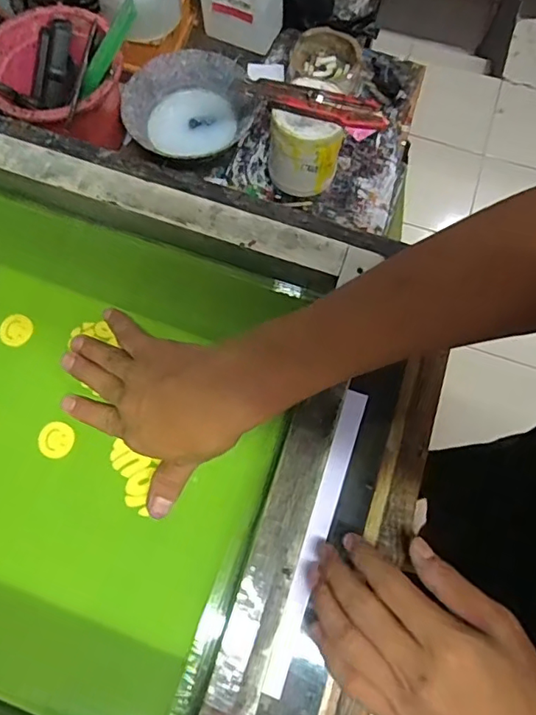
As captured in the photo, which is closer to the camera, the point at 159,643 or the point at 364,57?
the point at 159,643

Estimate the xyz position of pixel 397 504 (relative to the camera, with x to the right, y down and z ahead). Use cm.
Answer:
(9.7, 10.7, 42.7)

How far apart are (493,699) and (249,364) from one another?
0.218m

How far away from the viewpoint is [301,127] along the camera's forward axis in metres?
0.557

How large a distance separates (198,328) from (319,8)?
55.6cm

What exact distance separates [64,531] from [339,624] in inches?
8.04

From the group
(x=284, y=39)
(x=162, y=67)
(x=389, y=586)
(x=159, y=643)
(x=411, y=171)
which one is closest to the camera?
(x=389, y=586)

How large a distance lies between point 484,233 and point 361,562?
0.709 feet

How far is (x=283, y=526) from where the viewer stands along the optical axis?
37.5 cm

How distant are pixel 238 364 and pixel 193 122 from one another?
0.451 meters

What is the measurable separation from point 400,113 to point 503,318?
48.8 centimetres

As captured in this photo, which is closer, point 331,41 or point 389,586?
point 389,586

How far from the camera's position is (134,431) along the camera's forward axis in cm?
37.1

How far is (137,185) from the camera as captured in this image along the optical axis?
1.443 feet

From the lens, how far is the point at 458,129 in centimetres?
160.0

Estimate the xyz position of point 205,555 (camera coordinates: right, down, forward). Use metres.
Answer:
(-0.045, 0.140, 0.412)

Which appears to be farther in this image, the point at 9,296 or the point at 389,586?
the point at 9,296

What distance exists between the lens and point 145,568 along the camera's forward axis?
1.338ft

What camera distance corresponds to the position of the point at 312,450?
1.279ft

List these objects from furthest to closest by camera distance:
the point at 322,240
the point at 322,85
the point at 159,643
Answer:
the point at 322,85 → the point at 322,240 → the point at 159,643

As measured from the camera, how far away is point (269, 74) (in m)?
0.721

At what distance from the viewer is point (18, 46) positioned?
591 mm

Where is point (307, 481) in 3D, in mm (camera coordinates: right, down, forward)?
(27, 82, 383)
